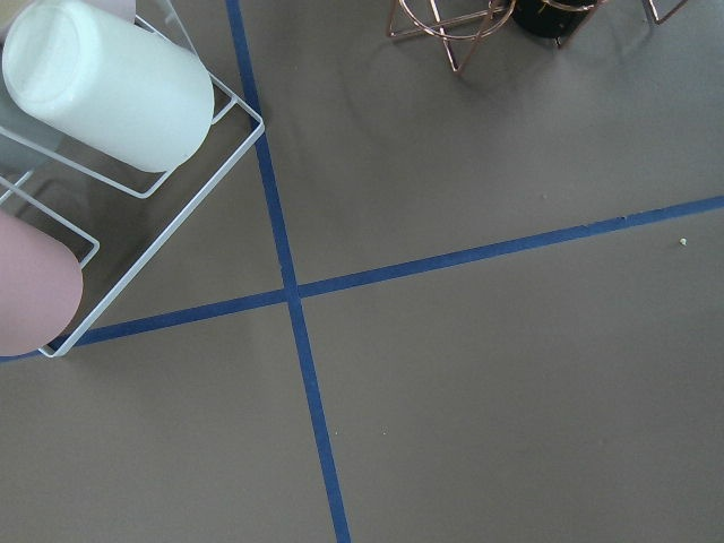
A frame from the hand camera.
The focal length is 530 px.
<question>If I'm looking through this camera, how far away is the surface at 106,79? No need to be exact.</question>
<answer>Roughly 0.25 m.</answer>
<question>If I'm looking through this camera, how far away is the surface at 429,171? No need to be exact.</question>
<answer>Roughly 0.41 m.</answer>
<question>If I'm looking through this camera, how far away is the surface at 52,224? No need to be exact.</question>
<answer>Roughly 0.39 m.</answer>
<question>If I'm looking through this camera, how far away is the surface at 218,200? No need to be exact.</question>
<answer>Roughly 0.40 m.</answer>
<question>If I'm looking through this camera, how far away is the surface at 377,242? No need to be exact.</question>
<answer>Roughly 0.41 m.</answer>
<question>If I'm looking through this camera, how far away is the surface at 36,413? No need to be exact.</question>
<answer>Roughly 0.38 m.</answer>
